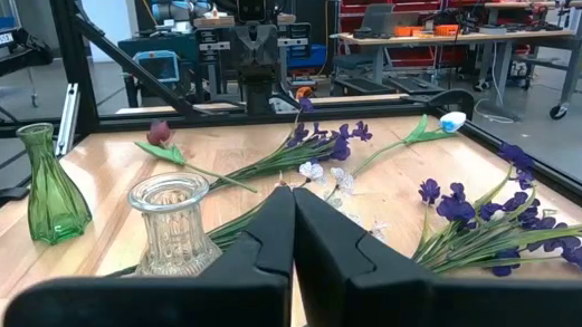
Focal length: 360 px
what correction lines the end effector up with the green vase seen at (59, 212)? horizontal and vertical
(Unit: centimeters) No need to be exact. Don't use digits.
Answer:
twenty-three centimetres left and sixteen centimetres down
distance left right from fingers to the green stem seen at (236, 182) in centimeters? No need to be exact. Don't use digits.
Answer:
four centimetres left
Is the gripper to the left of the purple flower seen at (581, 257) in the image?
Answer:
yes
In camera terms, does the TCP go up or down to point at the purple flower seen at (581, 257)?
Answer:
down
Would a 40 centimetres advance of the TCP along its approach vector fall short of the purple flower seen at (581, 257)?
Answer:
no
